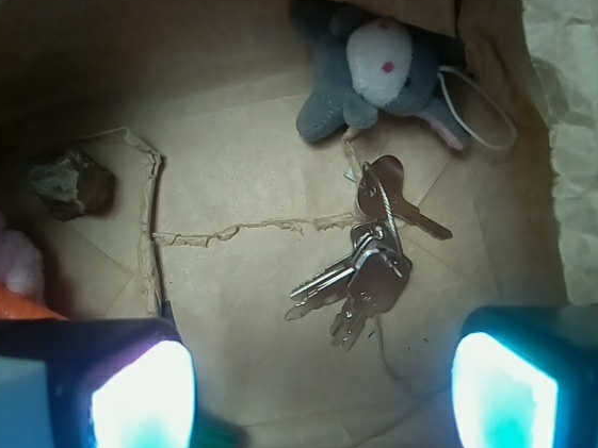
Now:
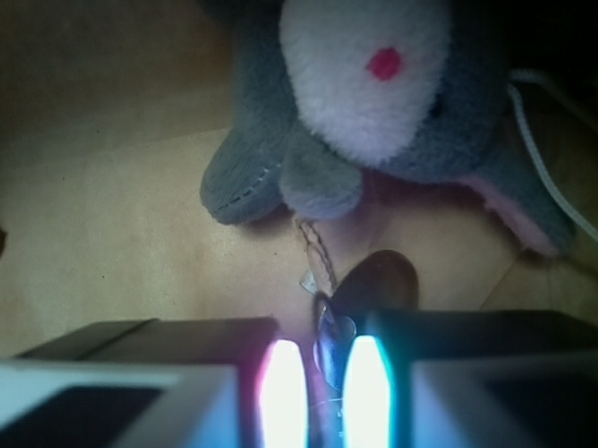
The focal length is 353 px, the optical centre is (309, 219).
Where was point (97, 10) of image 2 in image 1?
[232, 29]
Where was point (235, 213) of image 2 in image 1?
[314, 133]
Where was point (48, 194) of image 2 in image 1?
[194, 133]
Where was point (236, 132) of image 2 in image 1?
[315, 95]
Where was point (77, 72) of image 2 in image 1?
[212, 63]
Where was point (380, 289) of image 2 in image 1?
[383, 174]
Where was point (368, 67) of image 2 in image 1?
[382, 68]
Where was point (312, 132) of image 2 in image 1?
[358, 92]
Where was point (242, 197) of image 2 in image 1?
[319, 125]
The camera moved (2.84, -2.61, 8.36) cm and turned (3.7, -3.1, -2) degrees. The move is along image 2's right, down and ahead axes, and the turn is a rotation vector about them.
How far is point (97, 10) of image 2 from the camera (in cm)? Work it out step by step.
In image 1: (232, 29)
Lens distortion: too large to triangulate
Depth ~ 8.1 cm
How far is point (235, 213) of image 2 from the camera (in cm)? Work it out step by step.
In image 1: (314, 133)
Lens distortion: small
Without the rotation = (314, 133) rotated by (-3.7, 3.1, 2) degrees = (336, 157)
Disparity in x = 336 - 235 = 101 px
Pixels from centre = 336 - 309 = 27 px
Depth = (focal length * move right - pixels from centre * move ahead) / disparity = (353 * 2.84 - 27 * 8.36) / 101 = (1002.52 - 225.72) / 101 = 776.8 / 101 = 7.7 cm
